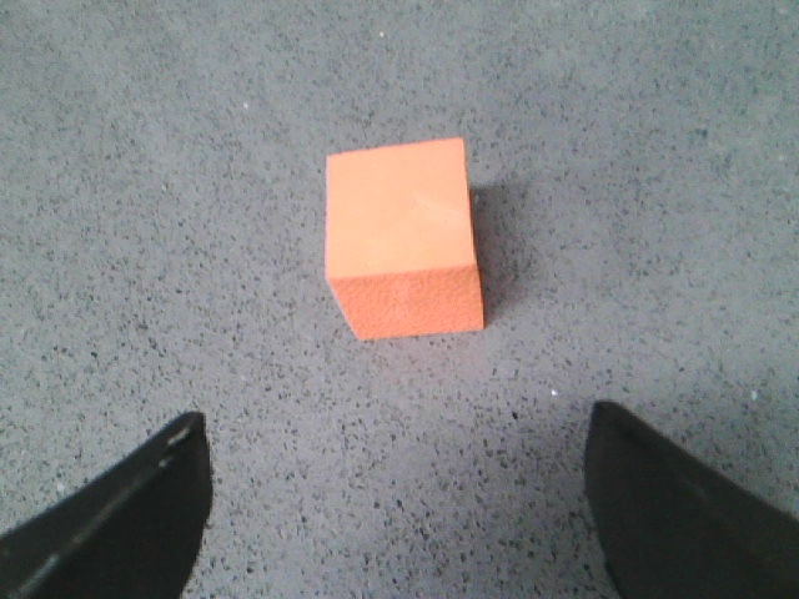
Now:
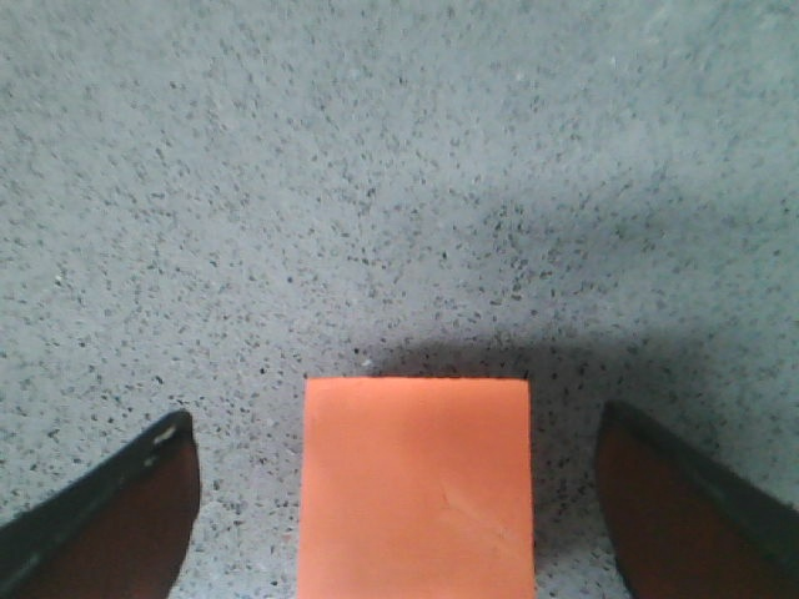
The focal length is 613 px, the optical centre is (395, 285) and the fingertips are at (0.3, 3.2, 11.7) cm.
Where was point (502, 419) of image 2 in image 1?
[448, 158]
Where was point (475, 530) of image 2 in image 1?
[433, 213]
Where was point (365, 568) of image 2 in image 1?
[366, 239]
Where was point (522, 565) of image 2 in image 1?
[463, 225]
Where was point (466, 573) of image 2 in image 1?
[428, 233]
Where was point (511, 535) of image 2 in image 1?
[455, 212]
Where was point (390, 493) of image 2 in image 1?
[380, 202]
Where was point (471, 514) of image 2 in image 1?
[430, 206]
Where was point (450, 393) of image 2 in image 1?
[415, 150]
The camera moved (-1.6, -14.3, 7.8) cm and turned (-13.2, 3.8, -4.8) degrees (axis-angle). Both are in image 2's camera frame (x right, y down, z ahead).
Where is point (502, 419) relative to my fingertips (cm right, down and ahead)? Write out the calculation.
Match in image 1: (448, 158)
Lens distortion: small
Without the rotation = (448, 158) rotated by (13.2, -3.8, 4.8) degrees = (427, 5)
Parallax in y = 5 - 419 = -414 px
Pixels from centre = 5 - 285 = -280 px
Depth = (focal length · move down - pixels from centre · move ahead) / parallax = (613 · (-14.3) - (-280) · 7.8) / (-414) = (-8765.9 - (-2184)) / (-414) = -6581.9 / (-414) = 15.9 cm
Right of the camera = (x - centre x) · depth / focal length = (502 - 395) · 15.9 / 613 = 2.8 cm
Down from the camera = (y - centre y) · depth / focal length = (419 - 285) · 15.9 / 613 = 3.5 cm
From the fingertips = (right, down, depth) - fingertips = (2.8, 3.5, 15.9) - (0.3, 3.2, 11.7) = (2.5, 0.3, 4.2) cm
Is that point where the fingertips would close? no
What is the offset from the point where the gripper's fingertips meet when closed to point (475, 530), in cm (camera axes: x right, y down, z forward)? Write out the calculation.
Match in image 1: (433, 213)
Lens distortion: small
Without the rotation = (433, 213) rotated by (13.2, -3.8, 4.8) degrees = (405, 66)
Parallax in y = 66 - 530 = -464 px
Pixels from centre = 66 - 285 = -219 px
Depth = (focal length · move down - pixels from centre · move ahead) / parallax = (613 · (-14.3) - (-219) · 7.8) / (-464) = (-8765.9 - (-1708.2)) / (-464) = -7057.7 / (-464) = 15.2 cm
Right of the camera = (x - centre x) · depth / focal length = (475 - 395) · 15.2 / 613 = 2.0 cm
Down from the camera = (y - centre y) · depth / focal length = (530 - 285) · 15.2 / 613 = 6.1 cm
From the fingertips = (right, down, depth) - fingertips = (2.0, 6.1, 15.2) - (0.3, 3.2, 11.7) = (1.7, 2.9, 3.5) cm
Is that point where the fingertips would close? no
